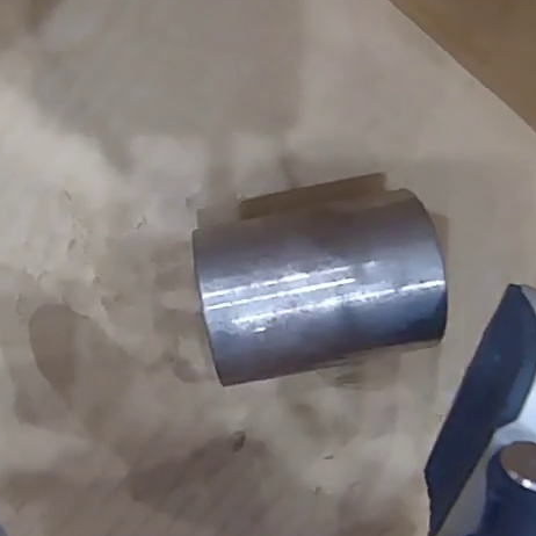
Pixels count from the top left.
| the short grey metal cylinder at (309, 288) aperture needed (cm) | 3.4 |
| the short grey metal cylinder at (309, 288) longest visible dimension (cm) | 5.1 |
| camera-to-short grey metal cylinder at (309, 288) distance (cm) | 11.5 |
